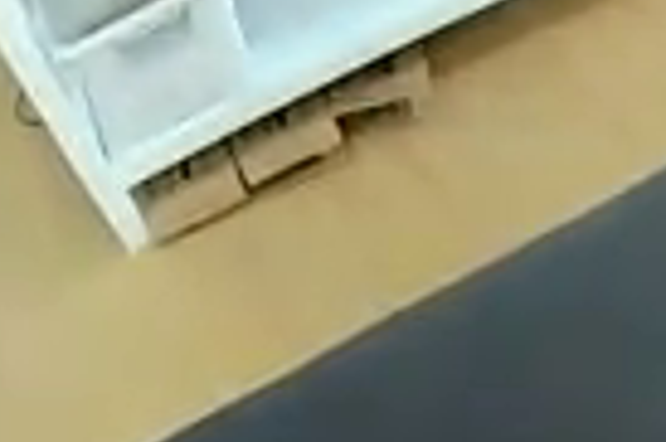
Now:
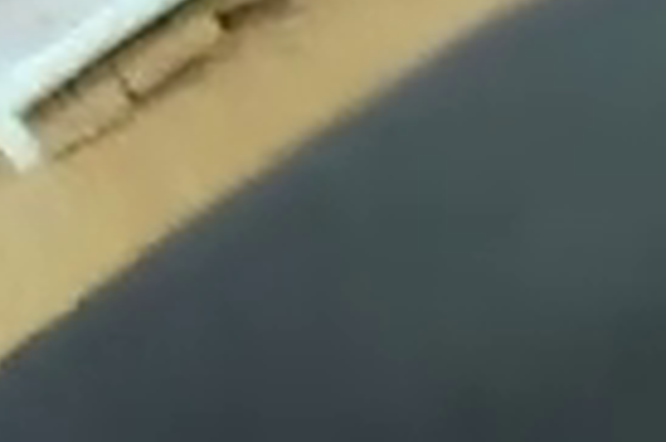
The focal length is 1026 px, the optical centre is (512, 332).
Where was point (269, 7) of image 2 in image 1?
[390, 115]
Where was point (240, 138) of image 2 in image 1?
[352, 241]
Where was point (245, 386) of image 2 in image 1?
out of view
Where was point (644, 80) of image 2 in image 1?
out of view
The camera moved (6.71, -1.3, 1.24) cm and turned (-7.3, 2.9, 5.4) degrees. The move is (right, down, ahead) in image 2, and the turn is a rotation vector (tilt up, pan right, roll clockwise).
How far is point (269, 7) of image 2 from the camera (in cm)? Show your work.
Same point in image 1: (390, 115)
Lens distortion: too large to triangulate
Estimated depth ≈ 158.2 cm
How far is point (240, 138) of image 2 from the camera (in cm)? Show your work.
Same point in image 1: (352, 241)
Lens distortion: too large to triangulate
Estimated depth ≈ 145.8 cm
